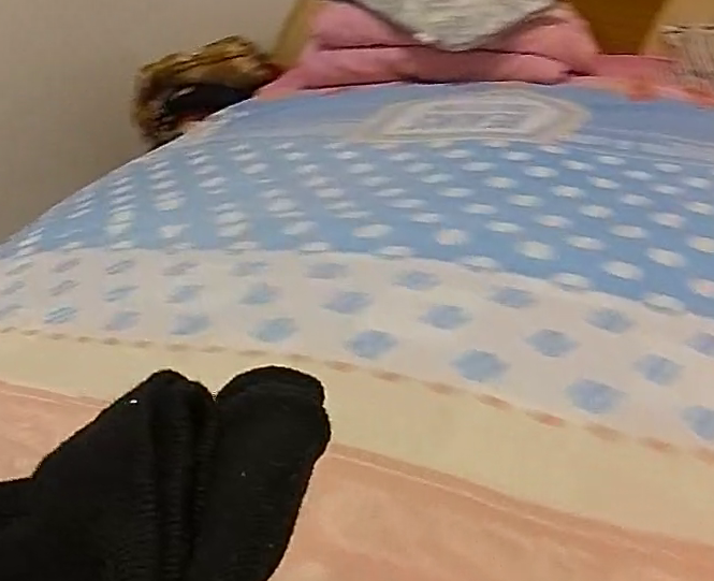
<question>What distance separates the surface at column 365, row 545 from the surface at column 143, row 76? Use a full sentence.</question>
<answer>The distance from the surface at column 365, row 545 to the surface at column 143, row 76 is 177.3 cm.</answer>
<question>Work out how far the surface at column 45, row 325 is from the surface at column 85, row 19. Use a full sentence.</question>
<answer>The surface at column 45, row 325 and the surface at column 85, row 19 are 164.1 cm apart.</answer>
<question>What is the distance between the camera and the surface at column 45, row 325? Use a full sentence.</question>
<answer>Along the camera's viewing axis, the surface at column 45, row 325 is 53.6 cm out.</answer>
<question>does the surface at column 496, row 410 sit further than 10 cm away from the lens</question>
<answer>yes</answer>
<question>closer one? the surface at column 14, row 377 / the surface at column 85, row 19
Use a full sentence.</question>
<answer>The nearer to the camera, of the surface at column 14, row 377 and the surface at column 85, row 19, is the surface at column 14, row 377.</answer>
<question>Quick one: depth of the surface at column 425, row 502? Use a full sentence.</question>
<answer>From where the picture was taken, the surface at column 425, row 502 is about 29.8 cm away.</answer>
